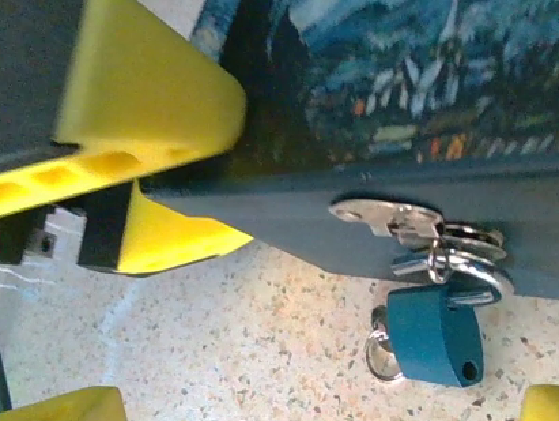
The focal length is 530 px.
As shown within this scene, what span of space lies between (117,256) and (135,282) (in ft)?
0.366

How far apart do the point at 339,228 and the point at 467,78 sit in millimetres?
47

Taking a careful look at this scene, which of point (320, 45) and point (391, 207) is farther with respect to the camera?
point (320, 45)

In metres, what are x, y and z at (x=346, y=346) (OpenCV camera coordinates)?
(0.022, 0.044, 0.169)

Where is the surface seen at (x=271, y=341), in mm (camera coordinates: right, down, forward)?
(-3, 48, 197)

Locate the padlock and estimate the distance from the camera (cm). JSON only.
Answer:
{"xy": [434, 337], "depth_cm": 12.2}

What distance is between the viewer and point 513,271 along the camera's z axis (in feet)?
0.344

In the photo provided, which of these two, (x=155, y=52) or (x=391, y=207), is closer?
(x=391, y=207)

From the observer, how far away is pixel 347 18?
104mm

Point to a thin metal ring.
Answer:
[381,369]

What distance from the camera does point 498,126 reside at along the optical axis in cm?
6.7

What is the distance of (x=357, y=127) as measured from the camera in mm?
88

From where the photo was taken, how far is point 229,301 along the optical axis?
0.227m

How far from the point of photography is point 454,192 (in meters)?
0.073

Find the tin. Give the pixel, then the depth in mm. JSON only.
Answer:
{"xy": [488, 19], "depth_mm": 76}

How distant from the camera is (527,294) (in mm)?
128

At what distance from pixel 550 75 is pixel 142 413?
22.8 centimetres

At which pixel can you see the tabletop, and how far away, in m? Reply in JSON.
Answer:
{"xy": [216, 414], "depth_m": 0.203}

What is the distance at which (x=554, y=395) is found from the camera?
0.080m

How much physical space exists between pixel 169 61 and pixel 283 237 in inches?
2.16

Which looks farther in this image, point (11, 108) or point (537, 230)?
point (11, 108)
